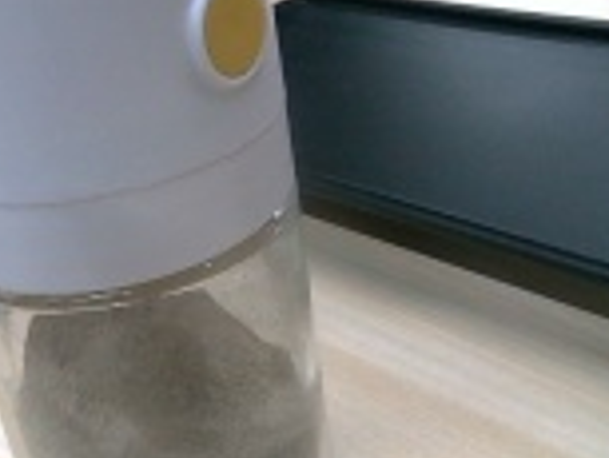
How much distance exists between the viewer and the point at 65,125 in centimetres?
10.2

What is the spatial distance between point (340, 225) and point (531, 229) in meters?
0.066

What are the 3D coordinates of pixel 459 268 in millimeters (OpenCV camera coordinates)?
(46, 11, 258)

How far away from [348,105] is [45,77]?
25.8cm

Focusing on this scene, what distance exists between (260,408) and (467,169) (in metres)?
0.172

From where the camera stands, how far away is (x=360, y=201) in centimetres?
28.2

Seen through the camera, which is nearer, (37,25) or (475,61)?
(37,25)

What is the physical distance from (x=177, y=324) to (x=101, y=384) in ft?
0.050

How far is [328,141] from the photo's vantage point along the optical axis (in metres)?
0.322

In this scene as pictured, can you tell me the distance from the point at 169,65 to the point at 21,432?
6.9 cm

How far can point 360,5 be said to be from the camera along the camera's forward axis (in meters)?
0.473

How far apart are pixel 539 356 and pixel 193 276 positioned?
5.08 inches

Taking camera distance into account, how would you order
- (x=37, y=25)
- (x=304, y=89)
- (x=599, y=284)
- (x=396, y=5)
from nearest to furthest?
(x=37, y=25)
(x=599, y=284)
(x=304, y=89)
(x=396, y=5)

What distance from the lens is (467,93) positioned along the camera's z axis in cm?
34.6

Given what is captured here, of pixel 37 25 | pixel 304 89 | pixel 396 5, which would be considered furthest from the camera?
pixel 396 5

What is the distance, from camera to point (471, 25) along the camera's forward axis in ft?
1.375

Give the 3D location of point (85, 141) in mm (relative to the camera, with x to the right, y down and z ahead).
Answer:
(-26, -11, 103)

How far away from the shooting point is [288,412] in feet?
0.467

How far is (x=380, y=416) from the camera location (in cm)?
20.9

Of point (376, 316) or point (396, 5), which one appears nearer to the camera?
point (376, 316)

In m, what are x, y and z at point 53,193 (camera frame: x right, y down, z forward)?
(-0.031, -0.005, 0.106)

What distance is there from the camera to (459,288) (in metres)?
0.250
